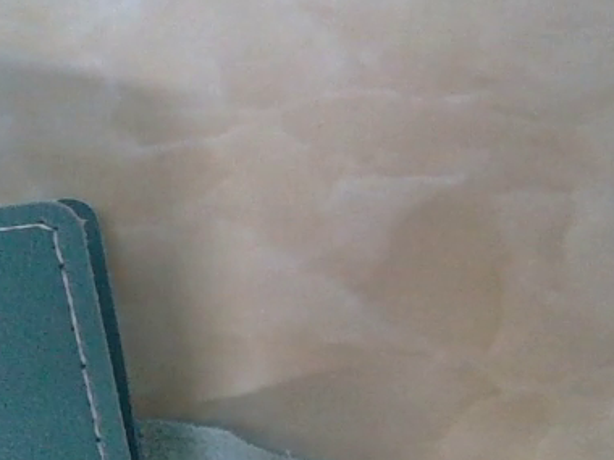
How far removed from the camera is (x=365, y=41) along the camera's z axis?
10.2 cm

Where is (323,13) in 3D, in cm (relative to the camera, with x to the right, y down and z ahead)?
(0.3, -3.4, 10.3)

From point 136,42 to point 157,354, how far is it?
0.179 feet

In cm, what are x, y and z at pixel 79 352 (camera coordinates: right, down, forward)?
(-3.4, 1.9, 9.7)

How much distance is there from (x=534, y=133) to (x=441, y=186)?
16 millimetres

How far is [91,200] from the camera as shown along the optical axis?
0.115 metres

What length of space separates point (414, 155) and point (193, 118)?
0.124 feet

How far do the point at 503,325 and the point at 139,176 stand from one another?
67 mm

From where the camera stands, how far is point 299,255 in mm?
107

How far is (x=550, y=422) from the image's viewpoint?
0.329ft

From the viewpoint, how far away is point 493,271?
10.0cm

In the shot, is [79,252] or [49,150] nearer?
[79,252]

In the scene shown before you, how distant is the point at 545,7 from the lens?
9.5cm

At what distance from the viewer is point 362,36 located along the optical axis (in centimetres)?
10.2

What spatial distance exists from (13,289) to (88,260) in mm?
12

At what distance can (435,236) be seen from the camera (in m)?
0.102

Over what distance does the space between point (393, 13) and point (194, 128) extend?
3.8 cm

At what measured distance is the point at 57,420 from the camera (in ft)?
0.320

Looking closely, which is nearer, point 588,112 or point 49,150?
point 588,112

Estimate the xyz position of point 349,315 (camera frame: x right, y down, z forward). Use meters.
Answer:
(0.007, 0.014, 0.106)
